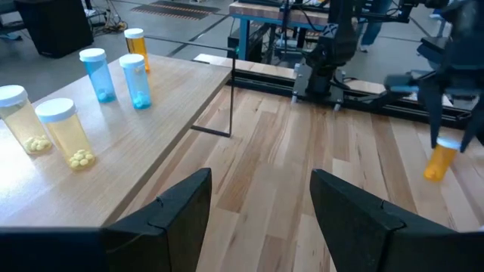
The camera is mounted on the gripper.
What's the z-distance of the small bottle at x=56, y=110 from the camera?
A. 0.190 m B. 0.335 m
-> A
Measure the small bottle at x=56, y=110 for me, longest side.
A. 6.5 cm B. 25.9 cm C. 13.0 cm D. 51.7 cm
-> A
